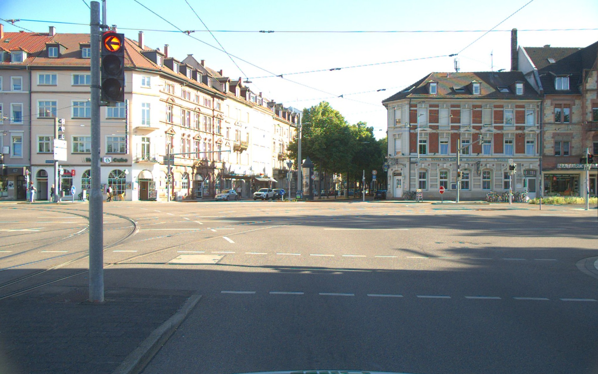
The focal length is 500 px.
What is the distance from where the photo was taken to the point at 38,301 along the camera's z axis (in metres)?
6.16

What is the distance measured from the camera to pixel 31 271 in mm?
8330

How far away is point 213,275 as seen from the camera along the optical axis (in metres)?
8.07

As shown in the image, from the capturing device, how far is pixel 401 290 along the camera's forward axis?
290 inches

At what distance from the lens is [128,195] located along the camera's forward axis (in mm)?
57166

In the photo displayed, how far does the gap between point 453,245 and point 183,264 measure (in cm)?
705

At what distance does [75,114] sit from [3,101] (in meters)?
7.96

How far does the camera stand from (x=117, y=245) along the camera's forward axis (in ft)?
38.6

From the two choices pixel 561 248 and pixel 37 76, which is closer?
pixel 561 248

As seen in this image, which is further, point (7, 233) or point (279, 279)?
point (7, 233)

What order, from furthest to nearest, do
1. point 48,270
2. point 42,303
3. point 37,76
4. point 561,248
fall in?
point 37,76 > point 561,248 > point 48,270 > point 42,303

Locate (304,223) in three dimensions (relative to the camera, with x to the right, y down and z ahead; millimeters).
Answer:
(10, 1393, 18586)

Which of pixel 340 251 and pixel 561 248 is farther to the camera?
pixel 561 248

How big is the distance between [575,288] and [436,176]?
168 feet

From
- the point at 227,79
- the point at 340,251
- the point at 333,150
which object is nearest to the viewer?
the point at 340,251

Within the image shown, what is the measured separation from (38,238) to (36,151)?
49.6 metres

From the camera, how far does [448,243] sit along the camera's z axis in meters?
13.1

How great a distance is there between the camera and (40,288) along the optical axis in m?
6.98

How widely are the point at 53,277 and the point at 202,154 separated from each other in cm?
6338

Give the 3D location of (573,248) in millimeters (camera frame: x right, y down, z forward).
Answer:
(6676, 1529, 12460)

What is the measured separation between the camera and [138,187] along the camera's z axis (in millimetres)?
57295

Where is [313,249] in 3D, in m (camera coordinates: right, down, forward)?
(0.22, 1.42, 11.38)

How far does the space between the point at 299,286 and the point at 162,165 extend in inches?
2168
